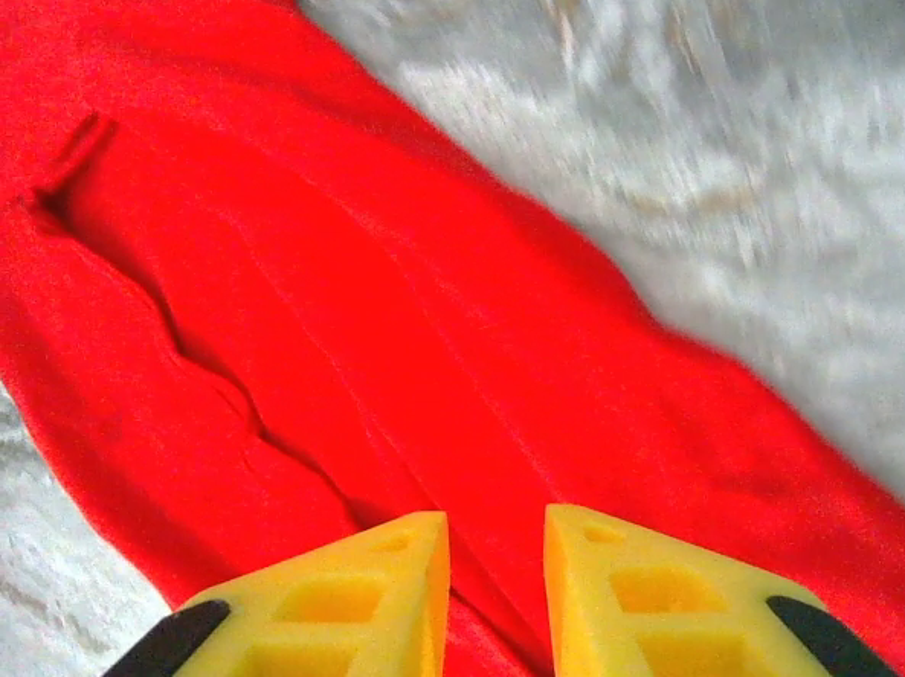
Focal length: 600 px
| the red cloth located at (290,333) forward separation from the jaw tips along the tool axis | 0.129 m |
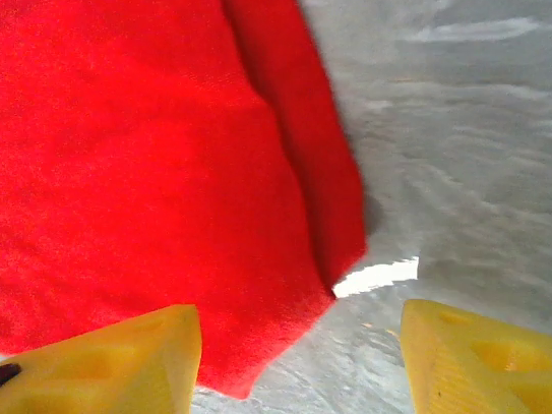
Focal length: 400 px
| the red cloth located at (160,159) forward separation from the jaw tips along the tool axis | 0.047 m |
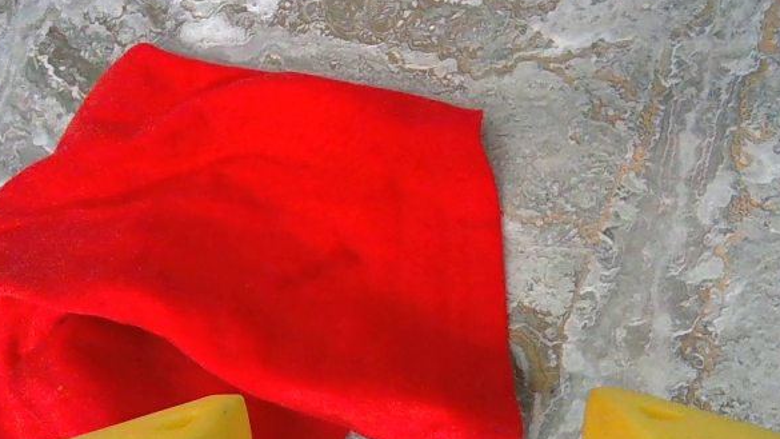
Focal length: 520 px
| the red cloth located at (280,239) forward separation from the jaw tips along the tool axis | 0.108 m |
